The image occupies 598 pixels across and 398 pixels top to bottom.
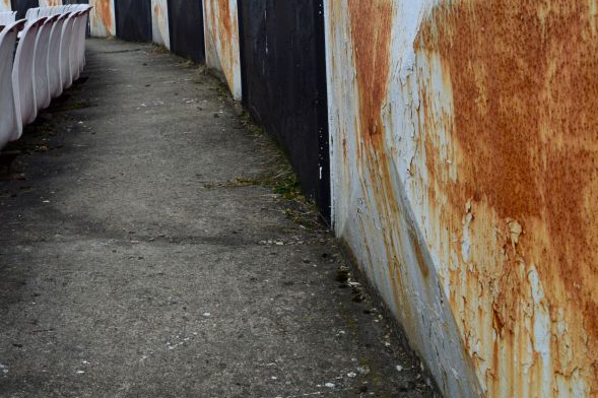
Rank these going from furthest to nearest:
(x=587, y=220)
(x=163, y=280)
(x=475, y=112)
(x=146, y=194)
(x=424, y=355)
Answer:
1. (x=146, y=194)
2. (x=163, y=280)
3. (x=424, y=355)
4. (x=475, y=112)
5. (x=587, y=220)

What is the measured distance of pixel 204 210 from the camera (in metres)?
5.63

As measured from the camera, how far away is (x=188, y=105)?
392 inches

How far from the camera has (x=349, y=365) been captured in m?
3.46

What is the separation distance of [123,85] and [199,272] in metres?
8.21

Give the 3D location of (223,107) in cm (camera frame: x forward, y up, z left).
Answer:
(956, 89, 73)

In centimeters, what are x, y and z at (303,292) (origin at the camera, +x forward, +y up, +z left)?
(420, -39, -1)

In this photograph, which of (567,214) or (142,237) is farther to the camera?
(142,237)

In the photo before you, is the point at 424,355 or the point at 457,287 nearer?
the point at 457,287

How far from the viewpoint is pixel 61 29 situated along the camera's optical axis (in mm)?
11027

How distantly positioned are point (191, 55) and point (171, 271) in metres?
10.4

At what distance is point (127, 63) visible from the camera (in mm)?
15743

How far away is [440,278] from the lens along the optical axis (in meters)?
2.96

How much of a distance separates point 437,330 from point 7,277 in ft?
7.23

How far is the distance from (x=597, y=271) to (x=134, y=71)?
12.8 m

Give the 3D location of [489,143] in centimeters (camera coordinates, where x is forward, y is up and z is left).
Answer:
(239, 13, -45)

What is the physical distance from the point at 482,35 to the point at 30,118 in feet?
22.2

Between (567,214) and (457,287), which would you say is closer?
(567,214)

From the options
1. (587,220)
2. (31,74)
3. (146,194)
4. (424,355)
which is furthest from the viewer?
(31,74)

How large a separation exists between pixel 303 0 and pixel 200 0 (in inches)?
306

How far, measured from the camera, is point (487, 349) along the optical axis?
2.53 meters

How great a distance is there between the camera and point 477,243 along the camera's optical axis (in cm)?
256

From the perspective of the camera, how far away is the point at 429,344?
317 cm
